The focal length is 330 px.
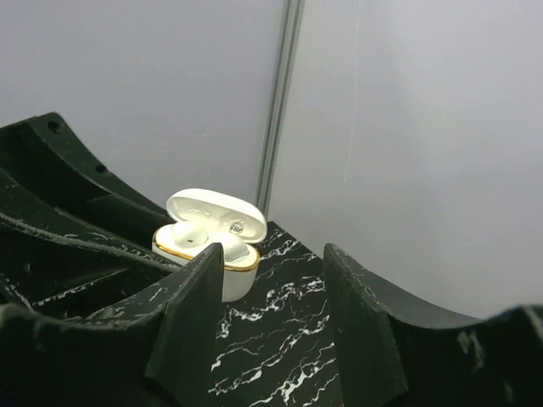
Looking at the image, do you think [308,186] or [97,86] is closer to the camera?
[97,86]

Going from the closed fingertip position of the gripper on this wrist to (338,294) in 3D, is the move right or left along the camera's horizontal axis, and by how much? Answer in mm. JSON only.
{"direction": "right", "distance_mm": 24}

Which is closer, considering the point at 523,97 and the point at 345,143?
the point at 523,97

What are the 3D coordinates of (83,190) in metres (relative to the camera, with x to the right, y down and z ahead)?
(-0.103, -0.009, 0.178)

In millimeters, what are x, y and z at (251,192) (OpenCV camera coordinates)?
(-64, -39, 922)

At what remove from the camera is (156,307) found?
79 mm

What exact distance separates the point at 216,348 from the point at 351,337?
1.856ft

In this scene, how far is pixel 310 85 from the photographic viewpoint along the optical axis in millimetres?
740

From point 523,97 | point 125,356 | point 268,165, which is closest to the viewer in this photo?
point 125,356

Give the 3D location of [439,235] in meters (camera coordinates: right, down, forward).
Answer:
(0.305, 0.052, 0.614)

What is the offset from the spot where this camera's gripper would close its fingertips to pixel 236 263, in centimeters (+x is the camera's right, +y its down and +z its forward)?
(-1.7, 0.8, 1.0)

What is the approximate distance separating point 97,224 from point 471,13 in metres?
0.579

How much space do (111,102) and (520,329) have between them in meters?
0.652

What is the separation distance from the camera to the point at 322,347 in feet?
2.094

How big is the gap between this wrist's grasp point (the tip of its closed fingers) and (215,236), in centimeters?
3.2

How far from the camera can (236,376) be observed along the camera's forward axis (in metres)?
0.561

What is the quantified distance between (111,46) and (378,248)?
632 millimetres

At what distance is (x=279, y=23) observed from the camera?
0.713m

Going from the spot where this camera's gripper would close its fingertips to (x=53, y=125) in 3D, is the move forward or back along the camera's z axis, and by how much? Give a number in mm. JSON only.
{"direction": "forward", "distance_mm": 28}

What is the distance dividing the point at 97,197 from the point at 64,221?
0.098ft

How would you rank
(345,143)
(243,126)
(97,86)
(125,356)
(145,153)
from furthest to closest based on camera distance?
(243,126) > (345,143) > (145,153) > (97,86) > (125,356)

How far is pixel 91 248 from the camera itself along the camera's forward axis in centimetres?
15.0

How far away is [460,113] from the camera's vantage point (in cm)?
53.5

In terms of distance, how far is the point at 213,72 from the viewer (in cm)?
67.0

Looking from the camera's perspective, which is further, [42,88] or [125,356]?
[42,88]

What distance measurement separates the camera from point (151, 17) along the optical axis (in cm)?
54.9

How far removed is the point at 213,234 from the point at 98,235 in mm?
53
